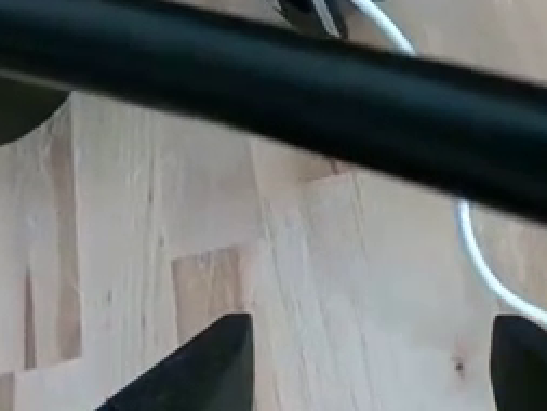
[request] Could you figure out which of the point at (174, 232) and the point at (491, 295) is farther away?
[reply] The point at (174, 232).
[request] Is the point at (44, 314) nearer to the camera than the point at (191, 407), or the other way round?
[reply] The point at (191, 407).
[request] Looking at this photo, what's the depth of the point at (513, 55), in centimeters?
[reply] 30.5 cm.
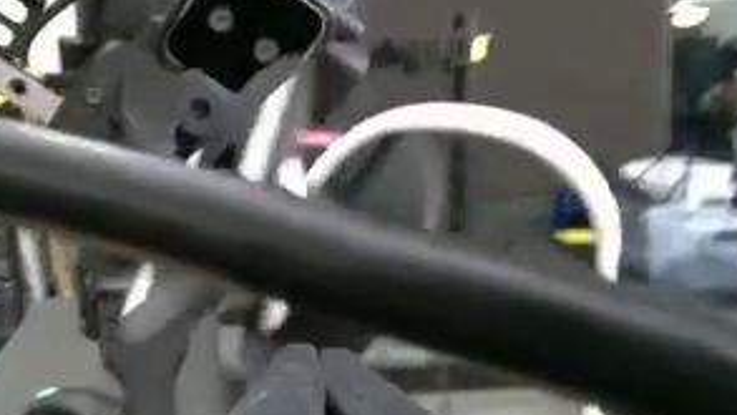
[request] Could you figure out which of the point at (660, 144) and the point at (290, 116) is farther away?
[reply] The point at (660, 144).
[request] Is the point at (26, 378) nearer to the camera than the point at (494, 23), or the other way round?
[reply] The point at (26, 378).
[request] Looking at this photo, what's the depth of the point at (456, 74), in centimeters?
[reply] 137.4 cm.
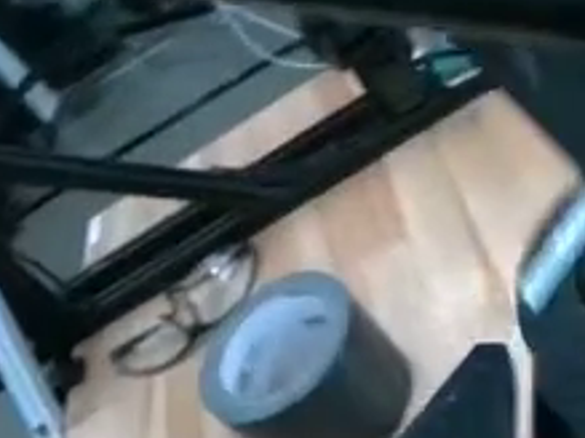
[request] Could you figure out which of the point at (124, 102) and the point at (321, 407) is farther away?
[reply] The point at (124, 102).
[request] Is the point at (303, 132) nearer to the camera than the point at (567, 118), or the other way round?
[reply] The point at (567, 118).
[request] Looking at this photo, what's the depth of the point at (321, 124), in centimeters?
[reply] 76.2 cm.
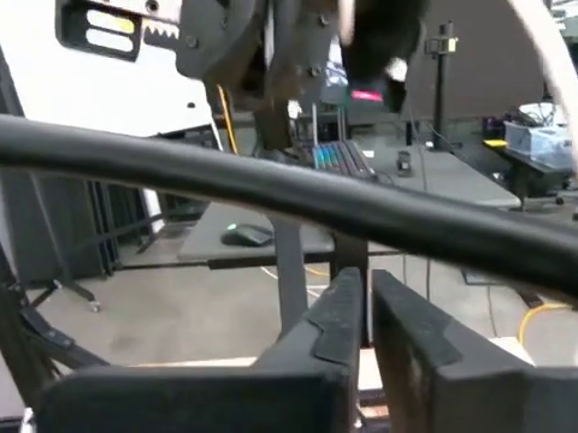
[request] Could you figure out which of the point at (78, 244) and the point at (305, 378) is farther away?
[reply] The point at (78, 244).
[request] Is the point at (165, 219) nearer to the camera than the point at (481, 118), or the other way round?
[reply] The point at (481, 118).
[request] Looking at this photo, what's the depth of the point at (399, 369), in centimeters?
[reply] 7.3 cm.
